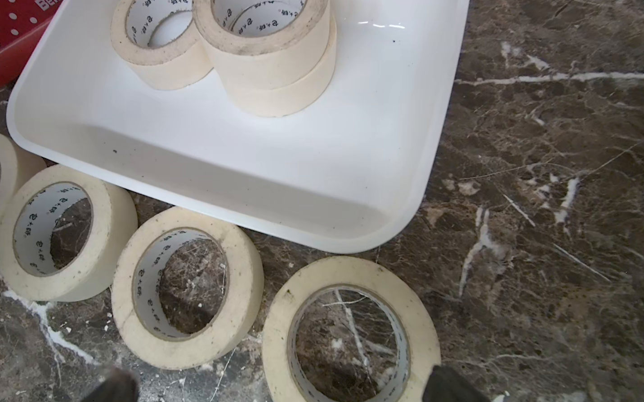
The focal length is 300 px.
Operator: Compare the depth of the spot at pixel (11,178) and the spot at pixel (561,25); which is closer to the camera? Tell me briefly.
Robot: The spot at pixel (11,178) is closer.
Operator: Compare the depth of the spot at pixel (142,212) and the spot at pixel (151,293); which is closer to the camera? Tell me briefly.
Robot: The spot at pixel (151,293) is closer.
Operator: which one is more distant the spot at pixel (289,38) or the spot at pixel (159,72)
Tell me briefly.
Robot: That's the spot at pixel (159,72).
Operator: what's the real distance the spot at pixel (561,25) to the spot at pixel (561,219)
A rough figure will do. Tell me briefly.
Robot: It's about 17 centimeters.
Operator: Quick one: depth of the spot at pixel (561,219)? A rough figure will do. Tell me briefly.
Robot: That's 26 centimeters.
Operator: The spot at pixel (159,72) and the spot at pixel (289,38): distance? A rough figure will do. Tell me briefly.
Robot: Around 15 centimeters, point to point.
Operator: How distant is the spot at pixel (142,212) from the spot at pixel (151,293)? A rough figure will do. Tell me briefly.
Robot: Looks like 8 centimeters.
